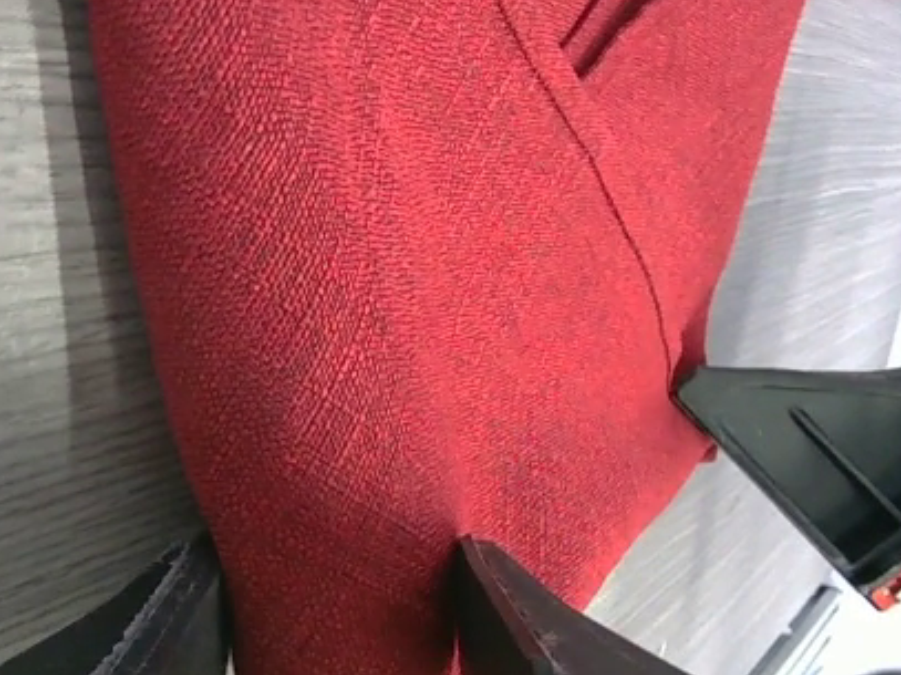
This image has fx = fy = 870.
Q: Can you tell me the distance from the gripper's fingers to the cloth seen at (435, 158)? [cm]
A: Approx. 7.9 cm
